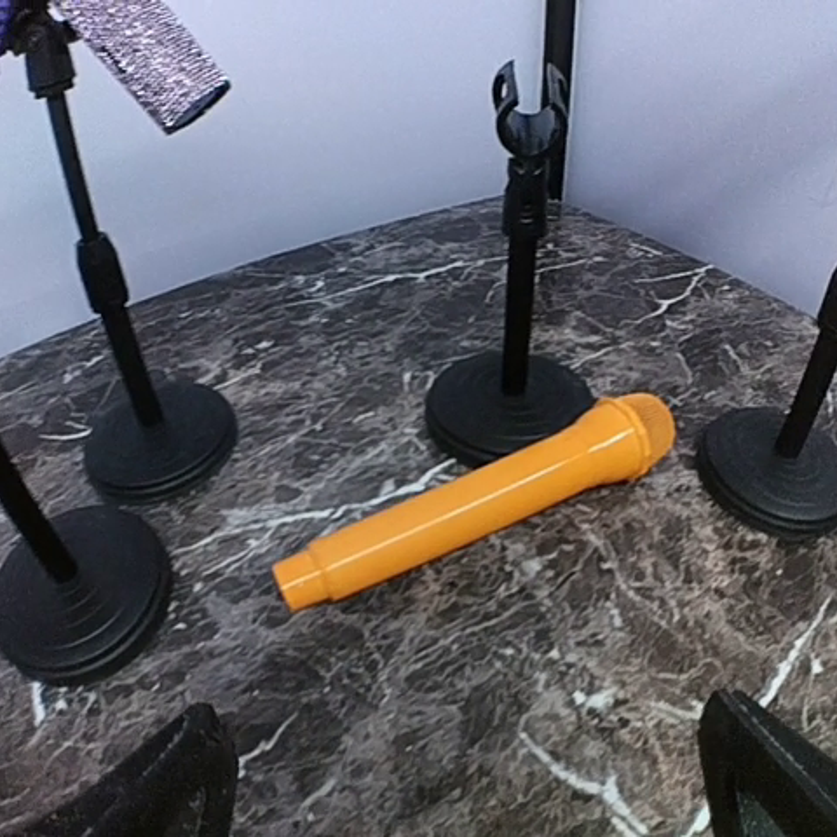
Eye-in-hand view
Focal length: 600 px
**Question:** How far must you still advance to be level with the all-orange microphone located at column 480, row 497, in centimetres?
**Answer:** 19cm

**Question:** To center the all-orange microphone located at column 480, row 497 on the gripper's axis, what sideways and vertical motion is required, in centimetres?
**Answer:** 1cm to the right, 7cm down

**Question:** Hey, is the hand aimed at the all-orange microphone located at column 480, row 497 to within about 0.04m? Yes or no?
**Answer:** No

